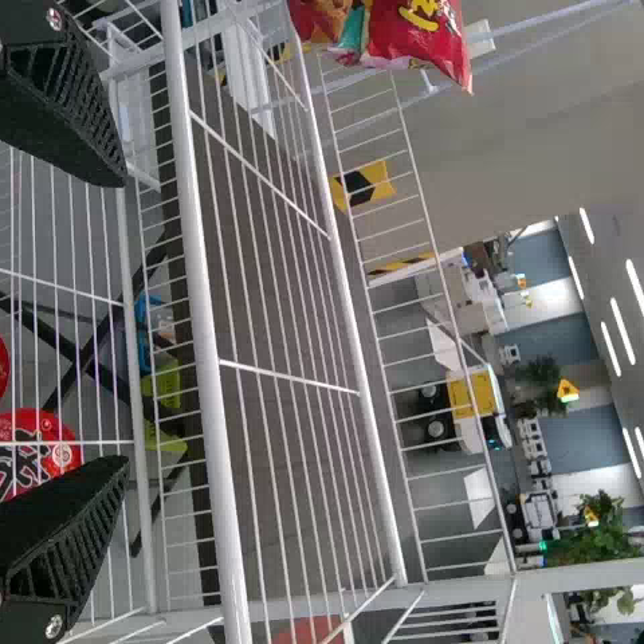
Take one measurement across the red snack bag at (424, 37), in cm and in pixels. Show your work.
Actual size ≈ 10.0 cm
Edge pixels: (369, 27), (466, 46)
Size in the image = √((466 - 369)² + (46 - 27)²) = 99 px
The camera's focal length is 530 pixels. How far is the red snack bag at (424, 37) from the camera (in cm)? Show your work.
Distance from the camera = focal length · actual size / size in the image = 530 · 10.0 / 99 = 53.5 cm
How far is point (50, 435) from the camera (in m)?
0.545
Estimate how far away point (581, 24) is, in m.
1.358
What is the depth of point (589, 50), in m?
1.511
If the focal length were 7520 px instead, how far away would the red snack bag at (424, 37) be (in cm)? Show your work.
Distance from the camera = focal length · actual size / size in the image = 7520 · 10.0 / 99 = 759.6 cm
